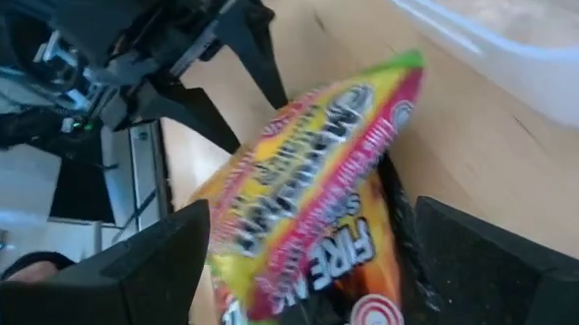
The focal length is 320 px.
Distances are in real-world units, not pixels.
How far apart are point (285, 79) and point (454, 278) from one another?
0.206 metres

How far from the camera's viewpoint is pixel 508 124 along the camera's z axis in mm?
147

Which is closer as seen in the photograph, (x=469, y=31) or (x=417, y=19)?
(x=469, y=31)

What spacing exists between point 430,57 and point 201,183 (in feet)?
0.745

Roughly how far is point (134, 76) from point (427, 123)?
0.199 metres

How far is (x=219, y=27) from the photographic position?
201 millimetres

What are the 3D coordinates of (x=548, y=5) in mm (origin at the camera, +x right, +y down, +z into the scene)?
(118, -72, 146)

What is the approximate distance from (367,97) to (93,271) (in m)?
0.123

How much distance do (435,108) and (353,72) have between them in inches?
2.54

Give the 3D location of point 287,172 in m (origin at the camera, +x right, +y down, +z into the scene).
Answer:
(-0.001, 0.005, 0.145)

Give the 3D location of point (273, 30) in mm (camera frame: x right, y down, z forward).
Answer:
(-15, -121, 289)

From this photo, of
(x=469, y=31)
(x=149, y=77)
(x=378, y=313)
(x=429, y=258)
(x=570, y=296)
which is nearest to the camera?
(x=570, y=296)

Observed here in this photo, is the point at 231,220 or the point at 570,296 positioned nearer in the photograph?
the point at 570,296

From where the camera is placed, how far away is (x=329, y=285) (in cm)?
15.6

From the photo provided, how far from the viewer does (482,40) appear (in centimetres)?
16.3

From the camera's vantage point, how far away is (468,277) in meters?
0.082

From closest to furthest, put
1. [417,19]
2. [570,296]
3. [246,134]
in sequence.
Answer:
[570,296], [417,19], [246,134]

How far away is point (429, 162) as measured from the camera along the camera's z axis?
0.549 feet

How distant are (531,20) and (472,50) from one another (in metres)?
0.026

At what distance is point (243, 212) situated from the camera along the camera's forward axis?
0.484ft

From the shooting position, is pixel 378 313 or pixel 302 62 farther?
pixel 302 62

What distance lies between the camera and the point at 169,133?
1.278ft

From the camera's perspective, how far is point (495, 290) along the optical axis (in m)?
0.073
